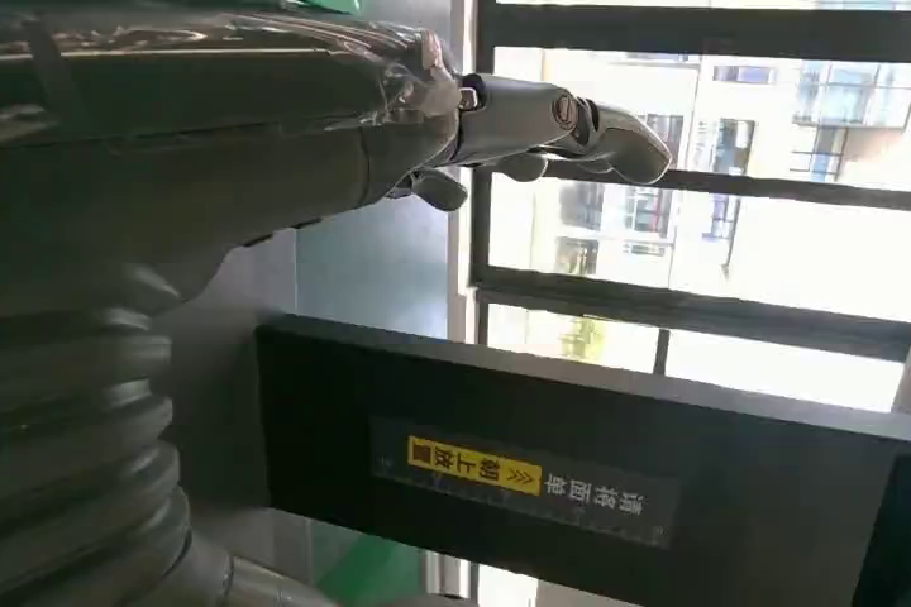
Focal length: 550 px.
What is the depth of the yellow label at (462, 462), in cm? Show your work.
Physical size: about 8.9 cm
Edge pixels: (407, 450), (540, 481)
Size in pixels = sqrt((540 - 407)^2 + (481 - 450)^2) = 137 px
Depth = focal length * physical size / size in pixels = 550 * 8.9 / 137 = 35.7 cm
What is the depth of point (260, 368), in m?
0.373
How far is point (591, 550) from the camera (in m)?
0.321
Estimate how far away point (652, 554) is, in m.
0.310
